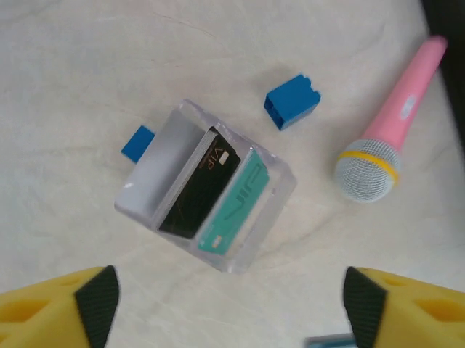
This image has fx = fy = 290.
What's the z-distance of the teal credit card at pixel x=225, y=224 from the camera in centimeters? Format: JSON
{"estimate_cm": 24.1}
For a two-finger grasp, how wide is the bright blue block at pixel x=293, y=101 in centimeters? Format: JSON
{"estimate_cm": 4.6}
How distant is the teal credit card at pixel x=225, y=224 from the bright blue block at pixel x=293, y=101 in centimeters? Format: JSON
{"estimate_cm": 12.5}
